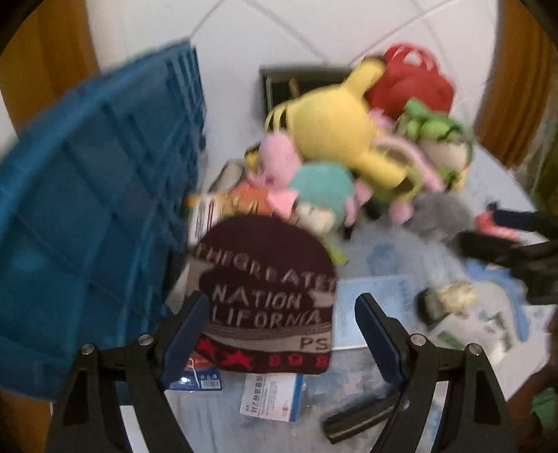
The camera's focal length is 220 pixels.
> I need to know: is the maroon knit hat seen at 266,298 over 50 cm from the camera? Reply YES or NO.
NO
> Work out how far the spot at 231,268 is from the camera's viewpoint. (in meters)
0.230 m
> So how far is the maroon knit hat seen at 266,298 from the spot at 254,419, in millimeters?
167 mm
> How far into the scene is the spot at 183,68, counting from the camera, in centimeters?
27.3 cm
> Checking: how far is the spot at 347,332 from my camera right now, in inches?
9.8 in
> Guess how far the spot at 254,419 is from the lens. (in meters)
0.198 m
